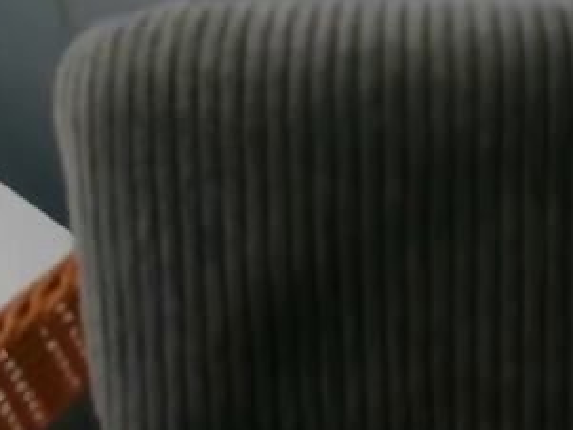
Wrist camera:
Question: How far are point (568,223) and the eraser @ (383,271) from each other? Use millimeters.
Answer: Roughly 14 mm.

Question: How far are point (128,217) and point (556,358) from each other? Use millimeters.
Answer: Roughly 32 mm.

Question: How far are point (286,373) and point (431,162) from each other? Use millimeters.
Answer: Roughly 19 mm.

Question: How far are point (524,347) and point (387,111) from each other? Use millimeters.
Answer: Roughly 20 mm.

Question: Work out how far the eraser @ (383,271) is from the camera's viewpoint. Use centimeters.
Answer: Roughly 8.2 cm.

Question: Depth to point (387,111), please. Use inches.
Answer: Roughly 3.2 in.

